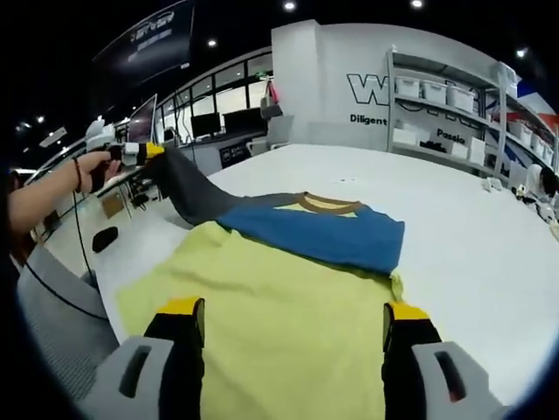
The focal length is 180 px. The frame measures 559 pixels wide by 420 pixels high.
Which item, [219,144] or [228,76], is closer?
[219,144]

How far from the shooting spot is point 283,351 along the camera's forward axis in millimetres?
141

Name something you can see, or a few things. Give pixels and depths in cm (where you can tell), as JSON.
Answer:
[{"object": "raised grey sleeve", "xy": [179, 184], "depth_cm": 32.8}, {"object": "shirt", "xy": [297, 289], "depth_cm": 20.6}, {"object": "shelves", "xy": [454, 96]}, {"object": "white table", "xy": [472, 227]}]

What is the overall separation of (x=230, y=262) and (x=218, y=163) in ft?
6.79

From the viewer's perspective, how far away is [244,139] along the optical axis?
2261 millimetres

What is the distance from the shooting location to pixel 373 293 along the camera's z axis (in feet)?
0.62

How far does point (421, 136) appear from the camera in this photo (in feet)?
5.35

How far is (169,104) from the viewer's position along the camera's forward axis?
392.6 centimetres

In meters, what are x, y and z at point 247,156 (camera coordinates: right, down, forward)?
(-0.586, -0.858, 2.392)

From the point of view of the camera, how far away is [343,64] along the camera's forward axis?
1851 mm

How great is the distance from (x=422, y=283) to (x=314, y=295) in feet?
0.48

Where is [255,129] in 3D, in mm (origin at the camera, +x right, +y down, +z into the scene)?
(-561, -1445, 2698)

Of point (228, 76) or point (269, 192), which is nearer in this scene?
point (269, 192)

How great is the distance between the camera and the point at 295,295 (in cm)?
19.8

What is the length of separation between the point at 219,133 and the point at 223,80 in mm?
1665

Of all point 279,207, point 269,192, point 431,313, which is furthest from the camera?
point 269,192

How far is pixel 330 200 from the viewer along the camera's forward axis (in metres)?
0.39

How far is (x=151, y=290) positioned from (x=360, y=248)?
312 millimetres
